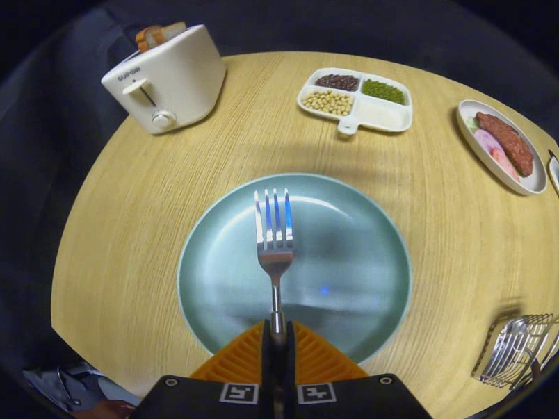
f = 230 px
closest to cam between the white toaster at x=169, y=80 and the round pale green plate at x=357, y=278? The round pale green plate
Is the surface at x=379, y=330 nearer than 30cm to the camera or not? Yep
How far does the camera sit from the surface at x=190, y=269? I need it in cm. ~19.2cm
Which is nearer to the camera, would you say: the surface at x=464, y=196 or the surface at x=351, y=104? The surface at x=464, y=196
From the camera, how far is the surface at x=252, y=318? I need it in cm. ~18.1cm
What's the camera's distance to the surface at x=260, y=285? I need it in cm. ~19.5cm
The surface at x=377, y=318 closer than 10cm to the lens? Nope
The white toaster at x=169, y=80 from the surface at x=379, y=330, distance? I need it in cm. ~37.8cm
